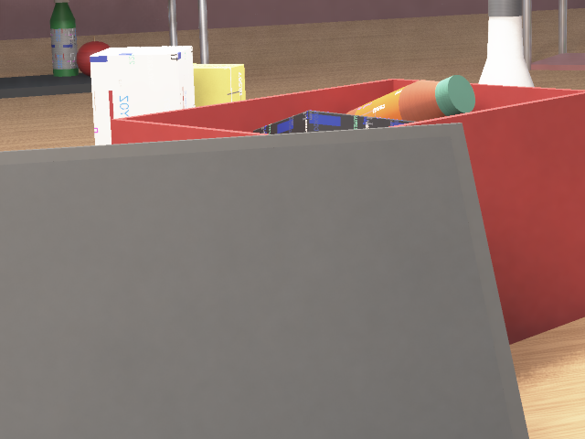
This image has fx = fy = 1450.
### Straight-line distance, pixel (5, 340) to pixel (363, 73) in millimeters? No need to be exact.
Between pixel (5, 340) and pixel (363, 73), the distance is 2313 mm.

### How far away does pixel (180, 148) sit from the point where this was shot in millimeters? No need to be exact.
Pixel (180, 148) lies at roughly 809 mm from the camera.

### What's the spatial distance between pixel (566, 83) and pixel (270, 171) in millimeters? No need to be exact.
Going straight from pixel (566, 83) to pixel (270, 171) covers 1968 mm.

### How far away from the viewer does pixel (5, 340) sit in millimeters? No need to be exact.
From the viewpoint of this photo, pixel (5, 340) is 749 mm away.

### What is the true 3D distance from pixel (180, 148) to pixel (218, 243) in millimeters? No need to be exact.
The estimated distance from pixel (218, 243) to pixel (180, 148) is 60 mm.

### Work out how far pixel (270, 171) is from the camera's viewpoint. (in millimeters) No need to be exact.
The range from the camera to pixel (270, 171) is 812 mm.

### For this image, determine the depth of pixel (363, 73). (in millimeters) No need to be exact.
Pixel (363, 73) sits 3014 mm from the camera.

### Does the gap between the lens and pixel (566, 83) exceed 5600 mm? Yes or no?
no

